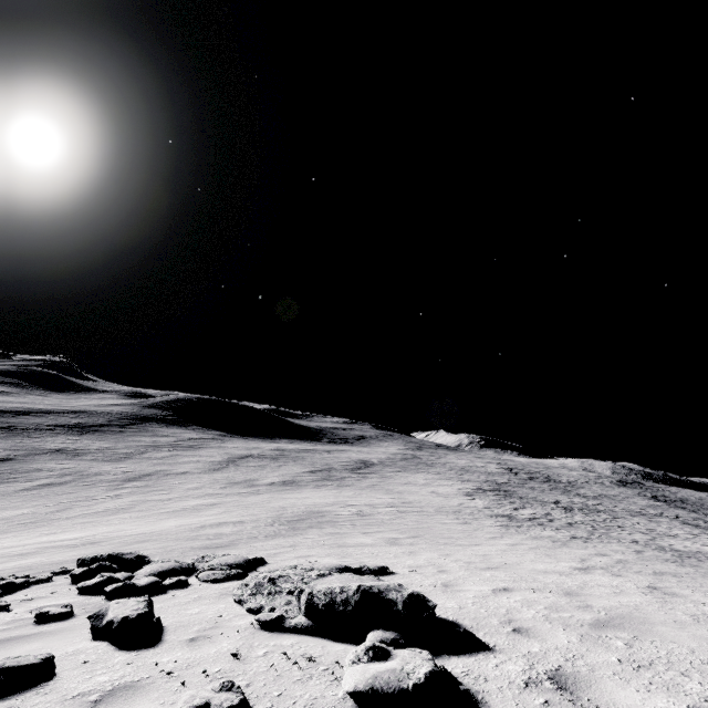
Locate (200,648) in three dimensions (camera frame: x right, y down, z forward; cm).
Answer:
(-186, 358, 429)

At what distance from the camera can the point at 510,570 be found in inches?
340

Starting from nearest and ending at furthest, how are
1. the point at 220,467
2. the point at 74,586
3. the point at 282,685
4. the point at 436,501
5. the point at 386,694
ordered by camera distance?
the point at 386,694 < the point at 282,685 < the point at 74,586 < the point at 436,501 < the point at 220,467

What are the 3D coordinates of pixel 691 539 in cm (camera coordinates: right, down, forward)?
(2048, 1123, 2145)

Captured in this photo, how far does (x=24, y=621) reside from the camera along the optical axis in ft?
19.1

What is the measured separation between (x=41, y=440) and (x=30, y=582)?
207ft

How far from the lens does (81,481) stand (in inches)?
1414

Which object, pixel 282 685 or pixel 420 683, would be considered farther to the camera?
pixel 282 685

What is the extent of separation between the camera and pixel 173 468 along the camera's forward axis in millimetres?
43344

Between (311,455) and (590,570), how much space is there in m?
55.5

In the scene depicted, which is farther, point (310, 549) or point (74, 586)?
point (310, 549)

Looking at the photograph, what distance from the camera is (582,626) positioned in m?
4.70

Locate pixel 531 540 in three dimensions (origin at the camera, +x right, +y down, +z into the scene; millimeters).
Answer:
(7104, 7458, 14164)

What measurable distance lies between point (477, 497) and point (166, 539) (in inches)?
1142

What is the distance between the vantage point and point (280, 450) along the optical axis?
64.0 m

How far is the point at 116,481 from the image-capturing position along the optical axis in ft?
118

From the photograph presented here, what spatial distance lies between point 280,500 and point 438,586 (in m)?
22.6

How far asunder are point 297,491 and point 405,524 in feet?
53.5

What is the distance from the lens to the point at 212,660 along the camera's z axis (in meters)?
3.95

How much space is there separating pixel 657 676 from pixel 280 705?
11.6 ft

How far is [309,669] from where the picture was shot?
145 inches

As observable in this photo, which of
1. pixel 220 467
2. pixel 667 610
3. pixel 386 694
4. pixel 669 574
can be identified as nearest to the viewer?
pixel 386 694

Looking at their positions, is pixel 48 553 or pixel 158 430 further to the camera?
pixel 158 430
